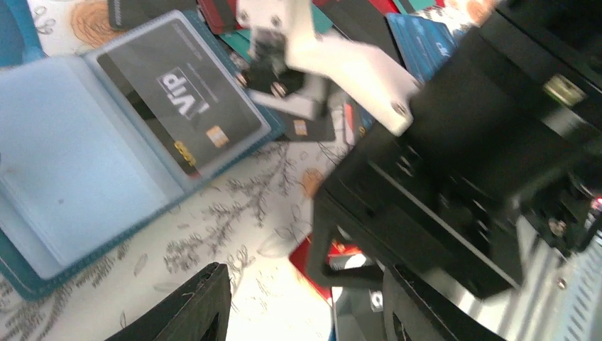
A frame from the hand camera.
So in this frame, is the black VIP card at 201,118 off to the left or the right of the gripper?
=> left
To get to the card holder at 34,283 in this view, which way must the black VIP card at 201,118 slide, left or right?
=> left
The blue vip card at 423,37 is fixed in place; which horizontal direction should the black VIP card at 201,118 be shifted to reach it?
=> right
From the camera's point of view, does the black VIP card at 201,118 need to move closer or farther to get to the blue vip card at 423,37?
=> farther
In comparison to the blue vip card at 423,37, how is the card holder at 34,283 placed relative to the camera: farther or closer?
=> closer
